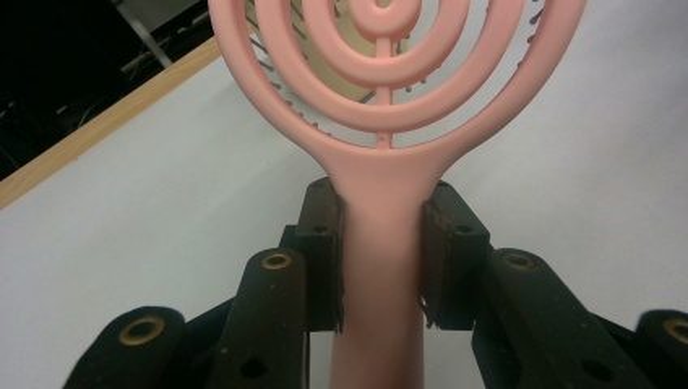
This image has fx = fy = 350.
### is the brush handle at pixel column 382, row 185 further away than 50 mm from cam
yes

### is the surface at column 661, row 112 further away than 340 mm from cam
no

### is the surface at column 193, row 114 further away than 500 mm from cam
no

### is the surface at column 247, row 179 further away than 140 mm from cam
yes

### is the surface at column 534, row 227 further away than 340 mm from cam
no

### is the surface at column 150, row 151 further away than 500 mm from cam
no

